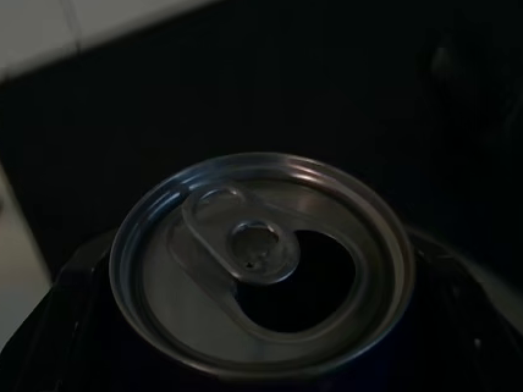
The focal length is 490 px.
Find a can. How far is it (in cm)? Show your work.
Location: (263, 269)
Edge pixels: (120, 314), (405, 314)
Size in pixels = 405 - 120 = 285 px
True size ~ 4.1 cm
Depth = focal length * true size / size in pixels = 490 * 4.1 / 285 = 7.0 cm
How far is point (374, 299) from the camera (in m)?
0.074
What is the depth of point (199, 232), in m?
0.079
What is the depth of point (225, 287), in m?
0.076
